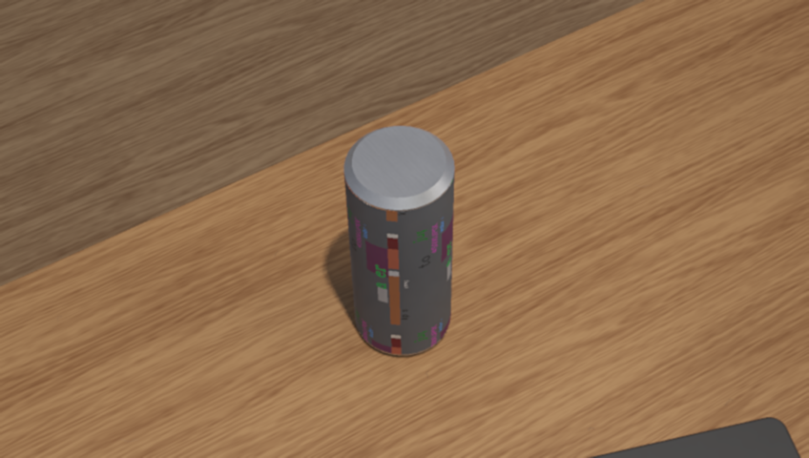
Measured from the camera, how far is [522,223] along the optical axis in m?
0.778

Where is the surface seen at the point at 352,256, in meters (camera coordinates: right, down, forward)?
(-0.026, 0.014, 0.676)

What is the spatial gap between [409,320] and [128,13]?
1353 millimetres

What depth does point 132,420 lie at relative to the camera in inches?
27.58

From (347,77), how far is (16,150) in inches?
18.01

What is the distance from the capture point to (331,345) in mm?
727

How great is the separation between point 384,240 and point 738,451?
0.211 m

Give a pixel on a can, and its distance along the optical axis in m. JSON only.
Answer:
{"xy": [401, 238], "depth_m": 0.636}

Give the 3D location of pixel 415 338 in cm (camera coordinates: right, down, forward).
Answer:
(0.6, 5.8, 70.6)

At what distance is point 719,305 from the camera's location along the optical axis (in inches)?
29.14

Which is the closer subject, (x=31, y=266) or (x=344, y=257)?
(x=344, y=257)

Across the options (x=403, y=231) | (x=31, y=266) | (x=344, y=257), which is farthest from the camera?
(x=31, y=266)

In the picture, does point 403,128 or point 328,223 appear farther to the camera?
point 328,223

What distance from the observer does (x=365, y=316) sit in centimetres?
70.3

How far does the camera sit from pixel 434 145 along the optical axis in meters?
0.638

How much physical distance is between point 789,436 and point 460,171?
0.250 m

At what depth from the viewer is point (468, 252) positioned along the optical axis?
0.766 m

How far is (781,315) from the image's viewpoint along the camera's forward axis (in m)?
0.736
